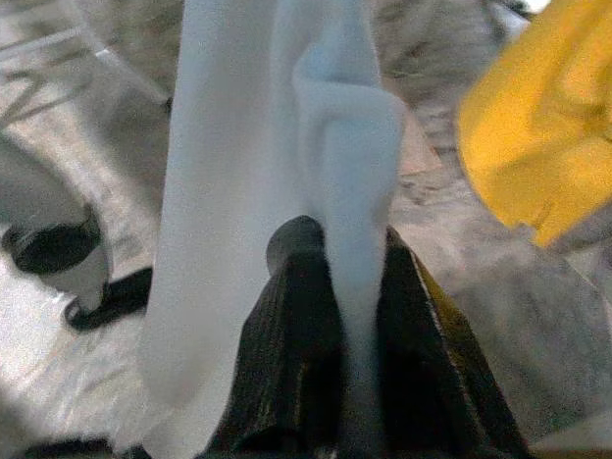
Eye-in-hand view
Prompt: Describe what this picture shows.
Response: A blurry close-up shows a pale, light-blue or white cloth hanging by a dark gripper, with something yellow at the right and a greyish, mottled floor below.

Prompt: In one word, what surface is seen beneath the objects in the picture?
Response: Floor

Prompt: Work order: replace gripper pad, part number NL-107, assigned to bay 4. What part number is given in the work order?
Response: NL-107

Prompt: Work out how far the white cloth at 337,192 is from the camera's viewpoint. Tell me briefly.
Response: The distance between the lens and the white cloth at 337,192 is 0.067 m.

